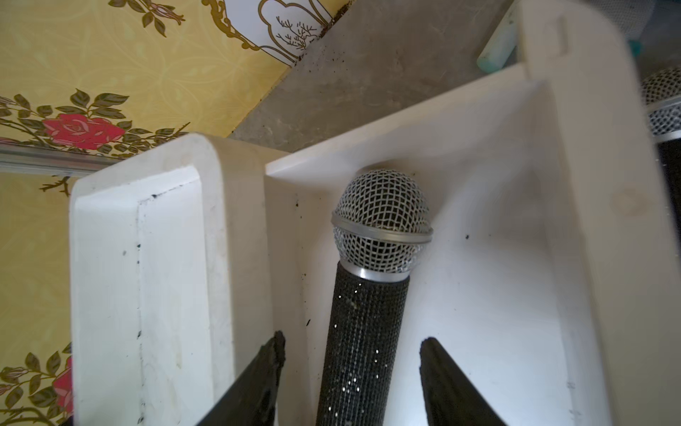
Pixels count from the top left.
In image terms, is the microphone @ (379, 220) left of the end effector?
(A) No (B) Yes
Answer: A
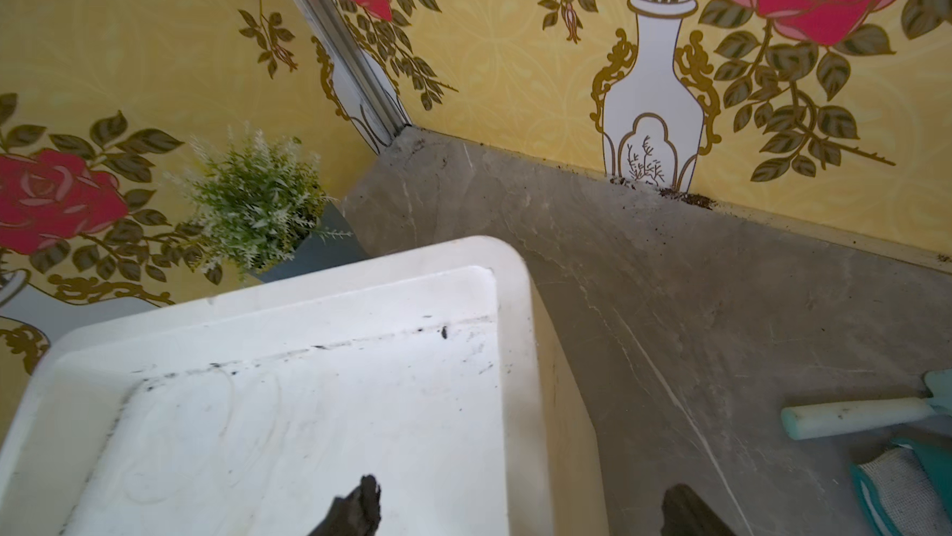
In image terms, is the small potted plant @ (253, 206) left of the end effector?
(A) No (B) Yes
Answer: B
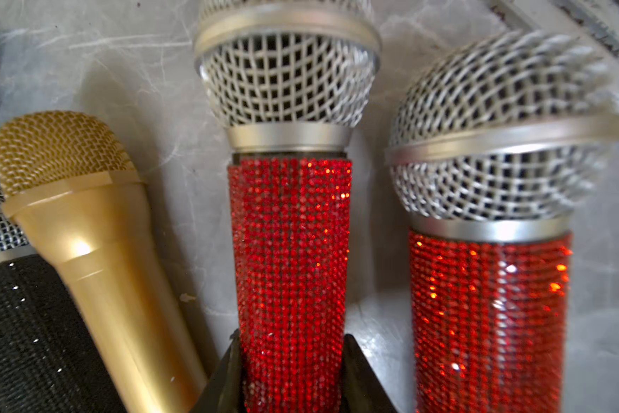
In image terms, is the gold microphone @ (98, 237) left of the end effector?
(A) No (B) Yes
Answer: B
